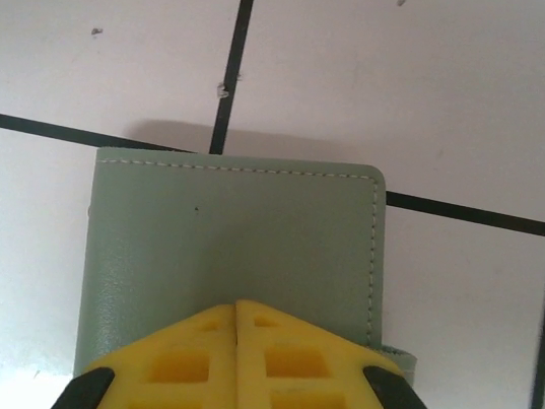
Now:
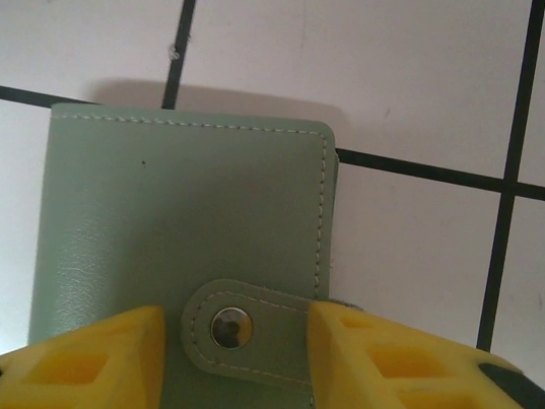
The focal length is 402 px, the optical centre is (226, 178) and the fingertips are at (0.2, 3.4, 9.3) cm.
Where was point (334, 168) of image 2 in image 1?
[383, 212]
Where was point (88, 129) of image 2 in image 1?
[137, 174]
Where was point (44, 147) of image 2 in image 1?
[89, 188]
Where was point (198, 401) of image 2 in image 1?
out of view
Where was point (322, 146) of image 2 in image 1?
[372, 190]
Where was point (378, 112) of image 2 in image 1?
[430, 154]
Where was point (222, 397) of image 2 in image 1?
out of view
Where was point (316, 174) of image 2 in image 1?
[367, 218]
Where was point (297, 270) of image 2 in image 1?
[350, 315]
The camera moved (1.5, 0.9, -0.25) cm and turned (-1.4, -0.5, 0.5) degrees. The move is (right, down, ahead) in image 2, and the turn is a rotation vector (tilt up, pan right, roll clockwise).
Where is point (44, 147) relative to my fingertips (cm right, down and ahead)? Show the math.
In image 1: (89, 188)
Lens distortion: small
Without the rotation = (89, 188) rotated by (1.4, 0.5, -0.5) degrees = (93, 179)
Disparity in x = 93 - 44 = 49 px
Pixels from centre = 93 - 226 = -133 px
Depth = (focal length · move right - pixels from centre · move ahead) / disparity = (402 · 1.5 - (-133) · (-0.25)) / 49 = (603 - 33.25) / 49 = 569.75 / 49 = 11.6 cm
Right of the camera = (x - centre x) · depth / focal length = (44 - 226) · 11.6 / 402 = -5.3 cm
Down from the camera = (y - centre y) · depth / focal length = (147 - 178) · 11.6 / 402 = -0.9 cm
From the fingertips = (right, down, depth) - fingertips = (-5.3, -0.9, 11.6) - (0.2, 3.4, 9.3) = (-5.5, -4.3, 2.3) cm
Between the fingers? no
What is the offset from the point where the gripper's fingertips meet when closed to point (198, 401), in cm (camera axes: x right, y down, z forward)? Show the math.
In image 1: out of view, so can't triangulate
Depth by eye ≈ 9.4 cm
Right of the camera = (x - centre x) · depth / focal length = (198 - 226) · 9.4 / 402 = -0.7 cm
Down from the camera = (y - centre y) · depth / focal length = (401 - 178) · 9.4 / 402 = 5.2 cm
From the fingertips = (right, down, depth) - fingertips = (-0.7, 5.2, 9.4) - (0.2, 3.4, 9.3) = (-0.9, 1.8, 0.1) cm
Between the fingers? maybe
